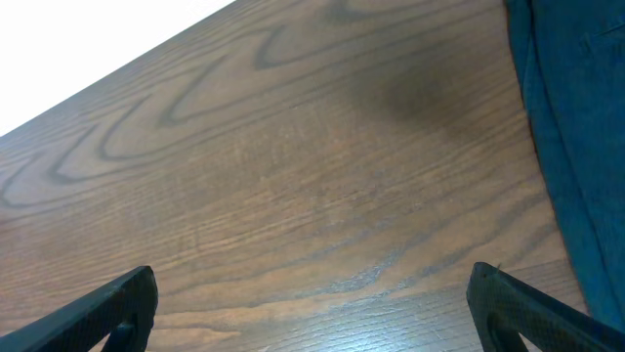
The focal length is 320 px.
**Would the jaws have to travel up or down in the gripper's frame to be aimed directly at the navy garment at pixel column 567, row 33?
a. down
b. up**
b.

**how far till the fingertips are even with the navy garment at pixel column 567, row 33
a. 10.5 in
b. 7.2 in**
b.

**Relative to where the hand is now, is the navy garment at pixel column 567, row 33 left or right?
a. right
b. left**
a.

